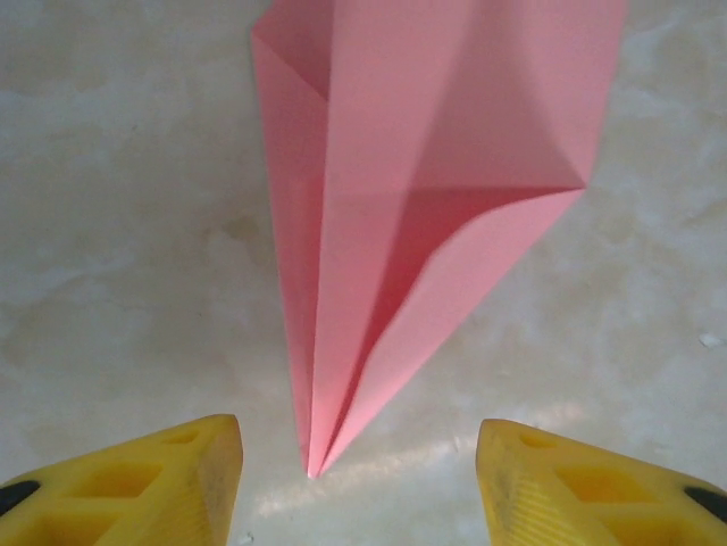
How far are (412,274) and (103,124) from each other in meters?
0.104

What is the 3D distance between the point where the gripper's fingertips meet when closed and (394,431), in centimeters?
6.0

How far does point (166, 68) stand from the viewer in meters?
0.133

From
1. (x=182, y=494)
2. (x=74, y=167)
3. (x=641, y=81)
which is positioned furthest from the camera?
(x=641, y=81)

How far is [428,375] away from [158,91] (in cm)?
12.3

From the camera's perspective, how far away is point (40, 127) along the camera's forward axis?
130 mm

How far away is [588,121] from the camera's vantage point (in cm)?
15.0

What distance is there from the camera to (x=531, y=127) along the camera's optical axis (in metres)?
0.148

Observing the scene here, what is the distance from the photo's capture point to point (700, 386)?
164mm

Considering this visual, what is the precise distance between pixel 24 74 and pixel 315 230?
3.75 inches

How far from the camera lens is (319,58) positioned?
13.7cm

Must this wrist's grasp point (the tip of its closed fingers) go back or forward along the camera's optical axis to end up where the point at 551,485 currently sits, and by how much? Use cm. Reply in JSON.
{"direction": "back", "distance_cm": 3.0}

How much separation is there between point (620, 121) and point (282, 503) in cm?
17.3

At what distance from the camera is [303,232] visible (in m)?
0.141

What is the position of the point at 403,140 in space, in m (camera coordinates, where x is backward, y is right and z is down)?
(-0.142, 0.015, -0.043)

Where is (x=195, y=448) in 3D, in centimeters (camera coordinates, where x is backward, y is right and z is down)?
(-7.4, -2.7, 2.9)

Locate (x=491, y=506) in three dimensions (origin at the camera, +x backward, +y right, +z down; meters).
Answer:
(-0.086, 0.026, 0.044)

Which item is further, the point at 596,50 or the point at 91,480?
the point at 596,50

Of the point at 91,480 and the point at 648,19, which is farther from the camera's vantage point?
the point at 648,19

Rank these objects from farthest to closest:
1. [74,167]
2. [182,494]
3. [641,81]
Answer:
[641,81] > [74,167] > [182,494]

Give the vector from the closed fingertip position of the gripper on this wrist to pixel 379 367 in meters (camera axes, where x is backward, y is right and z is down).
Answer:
(-0.052, 0.007, -0.005)

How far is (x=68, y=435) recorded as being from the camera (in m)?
0.137

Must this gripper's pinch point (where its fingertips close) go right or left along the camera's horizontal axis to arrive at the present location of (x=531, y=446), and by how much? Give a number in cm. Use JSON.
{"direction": "right", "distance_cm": 3.0}

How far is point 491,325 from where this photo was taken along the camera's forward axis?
152 mm

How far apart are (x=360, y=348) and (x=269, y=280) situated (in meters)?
0.036

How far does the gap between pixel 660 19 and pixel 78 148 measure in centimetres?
19.4

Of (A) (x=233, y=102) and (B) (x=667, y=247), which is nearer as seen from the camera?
(A) (x=233, y=102)
